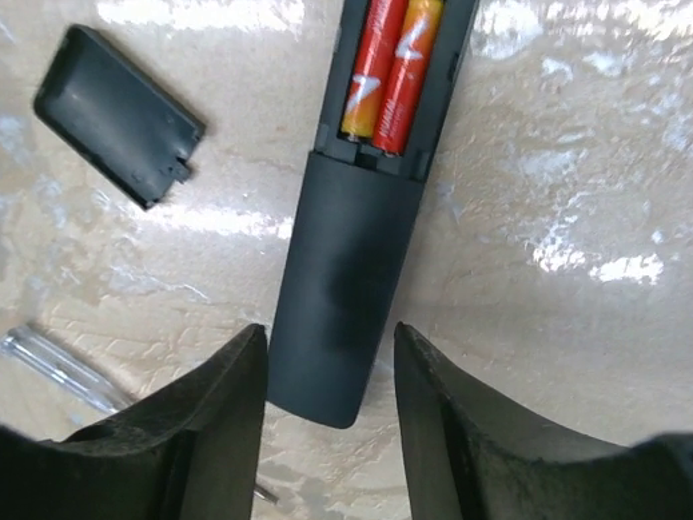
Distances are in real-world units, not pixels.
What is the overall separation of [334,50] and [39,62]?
11.4 cm

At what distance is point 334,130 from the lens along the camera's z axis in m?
0.161

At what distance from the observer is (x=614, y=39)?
147 millimetres

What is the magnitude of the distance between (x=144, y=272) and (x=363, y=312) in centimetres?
9.2

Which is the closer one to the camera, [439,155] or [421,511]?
[421,511]

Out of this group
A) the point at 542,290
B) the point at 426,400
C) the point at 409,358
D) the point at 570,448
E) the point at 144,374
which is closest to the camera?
the point at 570,448

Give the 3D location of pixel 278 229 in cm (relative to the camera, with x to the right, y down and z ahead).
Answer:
(-2.4, -1.1, 18.7)

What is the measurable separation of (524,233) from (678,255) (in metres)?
0.046

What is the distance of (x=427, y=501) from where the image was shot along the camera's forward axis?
98 millimetres

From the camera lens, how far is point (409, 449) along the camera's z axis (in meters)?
0.122

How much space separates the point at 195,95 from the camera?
0.179 metres

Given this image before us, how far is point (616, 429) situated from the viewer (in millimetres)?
181

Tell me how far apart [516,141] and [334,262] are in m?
0.068

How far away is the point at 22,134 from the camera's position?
7.84 inches

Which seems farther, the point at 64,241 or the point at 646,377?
the point at 64,241

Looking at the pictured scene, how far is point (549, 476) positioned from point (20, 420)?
27.5 cm

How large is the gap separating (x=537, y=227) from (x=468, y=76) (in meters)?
0.051

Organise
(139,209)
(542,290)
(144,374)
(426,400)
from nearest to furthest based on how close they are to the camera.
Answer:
(426,400)
(542,290)
(139,209)
(144,374)

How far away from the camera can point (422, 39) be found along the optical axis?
14.8 cm

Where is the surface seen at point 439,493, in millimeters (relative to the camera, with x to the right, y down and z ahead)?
(16, 39, 87)

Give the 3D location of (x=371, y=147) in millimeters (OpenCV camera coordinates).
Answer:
(7, -34, 159)

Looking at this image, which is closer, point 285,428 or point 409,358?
point 409,358

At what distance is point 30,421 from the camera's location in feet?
0.806
